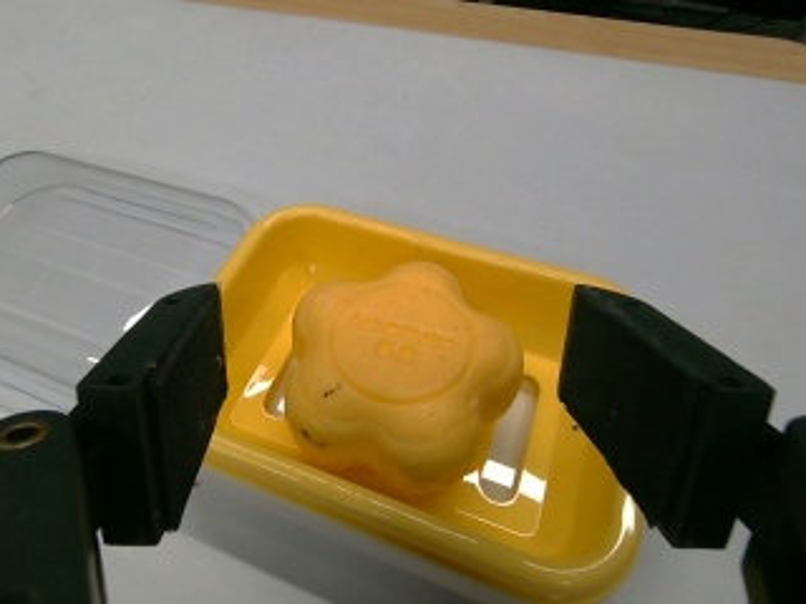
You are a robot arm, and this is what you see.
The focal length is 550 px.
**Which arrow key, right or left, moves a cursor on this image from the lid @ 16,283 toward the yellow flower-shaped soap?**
right

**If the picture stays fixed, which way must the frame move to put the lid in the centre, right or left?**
left

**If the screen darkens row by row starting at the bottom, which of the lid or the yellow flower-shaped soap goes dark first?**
the yellow flower-shaped soap

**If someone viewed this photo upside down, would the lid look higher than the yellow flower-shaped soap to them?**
no

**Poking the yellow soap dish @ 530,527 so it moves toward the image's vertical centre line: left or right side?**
right

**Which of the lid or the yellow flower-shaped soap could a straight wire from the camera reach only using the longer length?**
the lid

